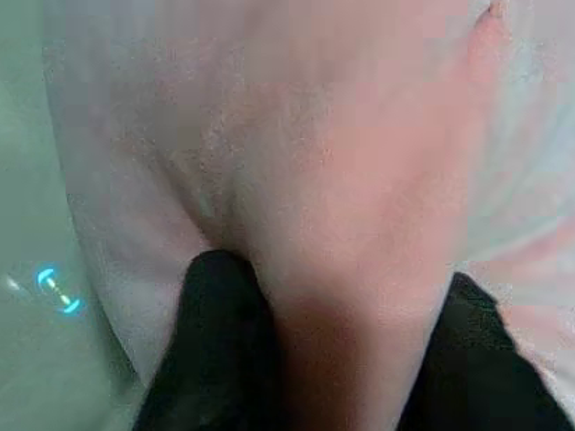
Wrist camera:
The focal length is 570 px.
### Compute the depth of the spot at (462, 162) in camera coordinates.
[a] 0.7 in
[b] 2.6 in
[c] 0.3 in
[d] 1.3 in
[b] 2.6 in

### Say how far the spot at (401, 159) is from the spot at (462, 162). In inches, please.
0.4 in

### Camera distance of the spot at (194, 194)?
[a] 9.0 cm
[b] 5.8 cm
[a] 9.0 cm

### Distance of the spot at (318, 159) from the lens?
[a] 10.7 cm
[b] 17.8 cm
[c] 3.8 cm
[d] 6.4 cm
[d] 6.4 cm

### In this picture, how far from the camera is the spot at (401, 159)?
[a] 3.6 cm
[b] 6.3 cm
[b] 6.3 cm

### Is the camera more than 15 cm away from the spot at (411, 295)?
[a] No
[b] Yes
[a] No

